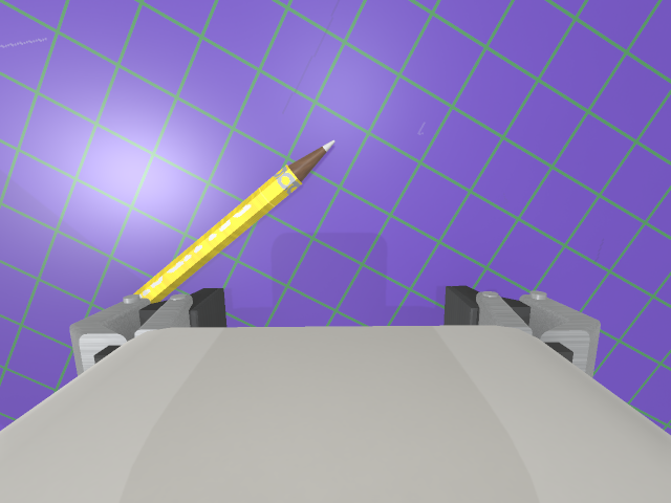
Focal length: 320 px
Relative to the gripper's current aim, how far over and up or down is the pencil at (231,226)? Roughly is fine.
Answer:
Left: 4 centimetres / up: 3 centimetres
how far in front of the tool tip is the spot at pixel (489,84), along the approach
Roughly is fine.
Answer:
1 centimetre
Can you tell which is nearer the fingertips, the spot at pixel (442,88) or the spot at pixel (44,350)?
Answer:
The spot at pixel (442,88)
How far away from the viewer does the pencil at (231,226) sit? Roughly is fine.
Answer:
12 centimetres
to point at the spot at pixel (489,84) how must the gripper move in left right and up down
Roughly is fine.
Answer:
Right: 6 centimetres / up: 9 centimetres
